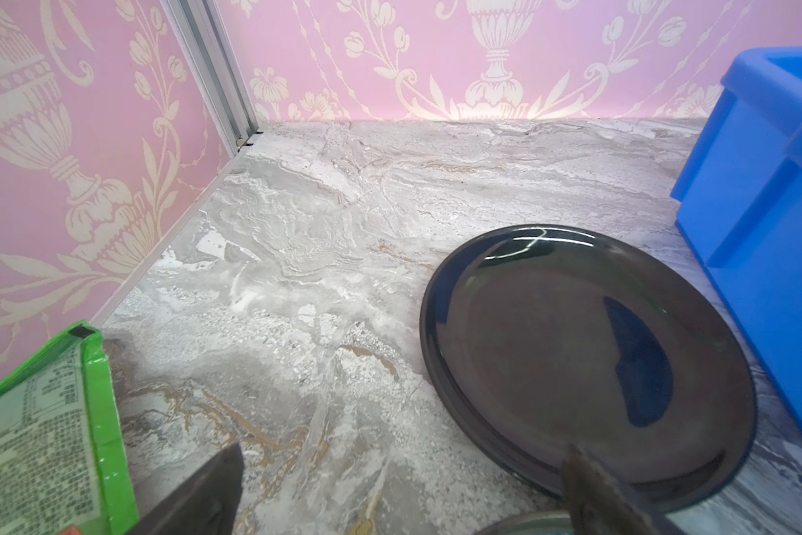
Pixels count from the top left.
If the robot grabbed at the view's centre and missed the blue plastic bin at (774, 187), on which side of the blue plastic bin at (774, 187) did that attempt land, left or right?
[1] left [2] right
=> [1]
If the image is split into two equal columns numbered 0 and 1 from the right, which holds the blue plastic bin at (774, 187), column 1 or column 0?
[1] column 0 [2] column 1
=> [1]
